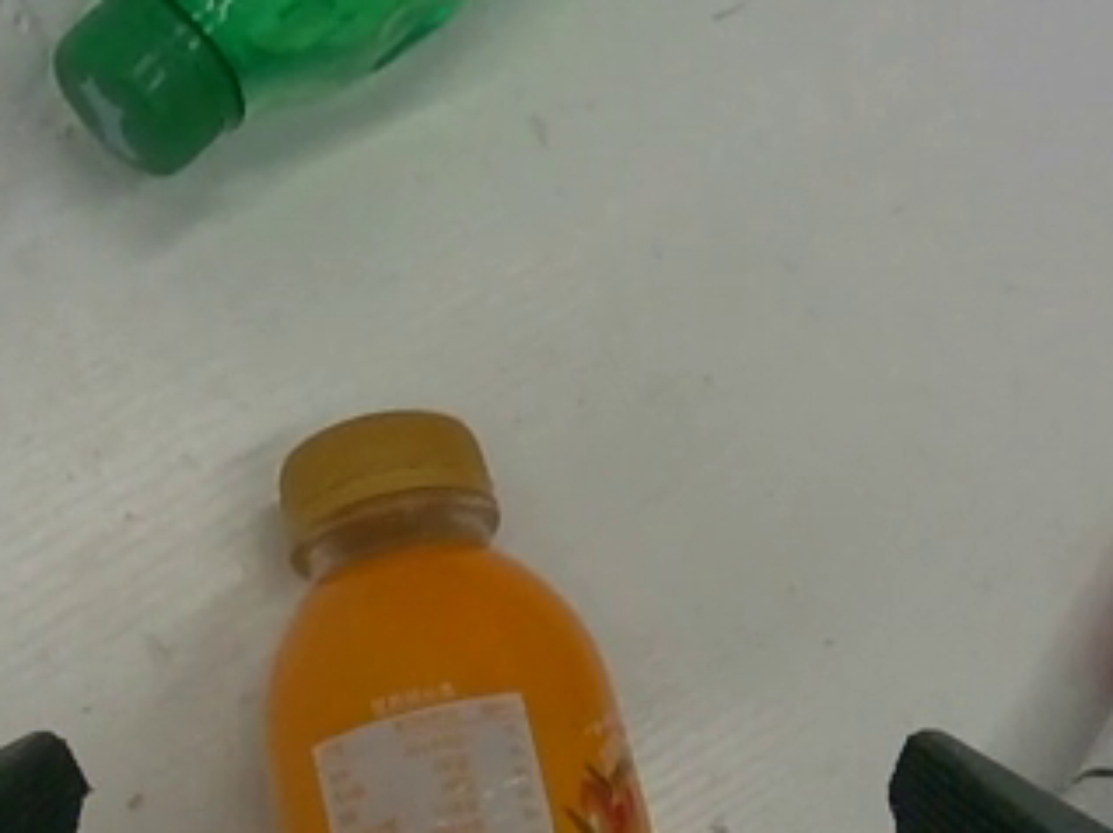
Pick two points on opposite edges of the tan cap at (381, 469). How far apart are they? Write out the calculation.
True size: about 3.8 cm
Opposite edges: (281, 491), (479, 448)
Size in the image = sqrt((479 - 281)^2 + (491 - 448)^2) = 203 px
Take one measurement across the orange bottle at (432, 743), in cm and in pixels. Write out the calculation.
True size: about 5.9 cm
Opposite edges: (277, 780), (614, 701)
Size in the image = sqrt((614 - 277)^2 + (780 - 701)^2) = 346 px
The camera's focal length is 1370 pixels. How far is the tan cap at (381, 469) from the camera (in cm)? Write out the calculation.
Distance from the camera = focal length * true size / size in the image = 1370 * 3.8 / 203 = 25.6 cm
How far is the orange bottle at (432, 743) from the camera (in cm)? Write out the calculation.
Distance from the camera = focal length * true size / size in the image = 1370 * 5.9 / 346 = 23.4 cm
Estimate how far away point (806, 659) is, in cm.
31.1
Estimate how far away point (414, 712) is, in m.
0.219
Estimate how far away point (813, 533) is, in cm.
31.6
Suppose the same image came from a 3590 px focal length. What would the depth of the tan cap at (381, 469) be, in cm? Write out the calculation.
Distance from the camera = focal length * true size / size in the image = 3590 * 3.8 / 203 = 67.2 cm
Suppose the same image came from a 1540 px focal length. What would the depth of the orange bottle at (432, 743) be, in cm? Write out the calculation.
Distance from the camera = focal length * true size / size in the image = 1540 * 5.9 / 346 = 26.3 cm
